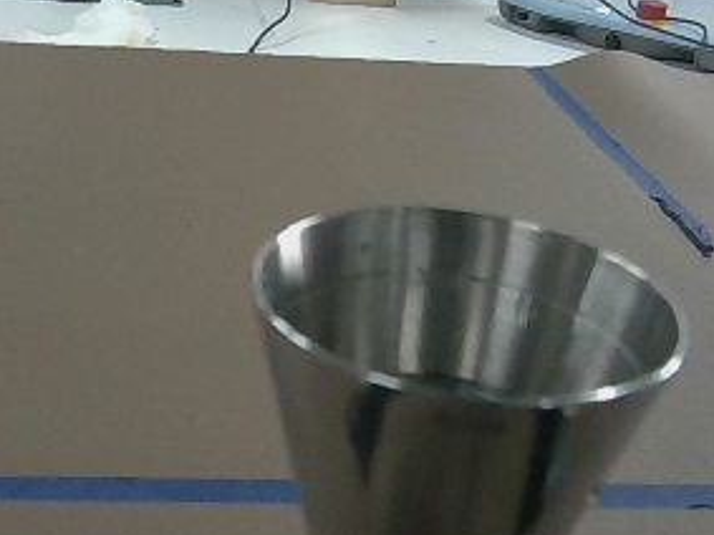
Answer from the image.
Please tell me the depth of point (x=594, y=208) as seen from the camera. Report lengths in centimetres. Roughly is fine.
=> 48
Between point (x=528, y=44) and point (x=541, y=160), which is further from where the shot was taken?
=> point (x=528, y=44)
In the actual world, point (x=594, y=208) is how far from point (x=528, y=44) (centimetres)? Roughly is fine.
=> 70
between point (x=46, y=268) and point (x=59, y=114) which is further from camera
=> point (x=59, y=114)
